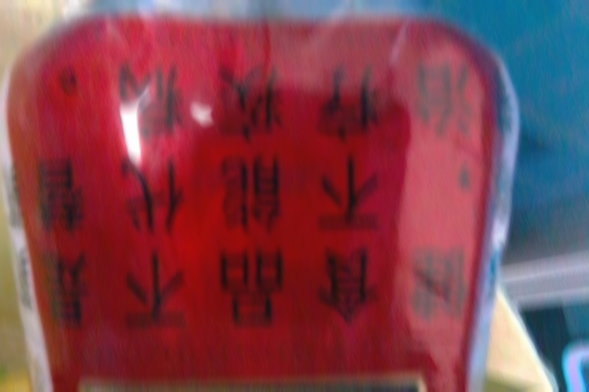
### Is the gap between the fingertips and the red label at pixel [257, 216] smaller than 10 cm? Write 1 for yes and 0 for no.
1

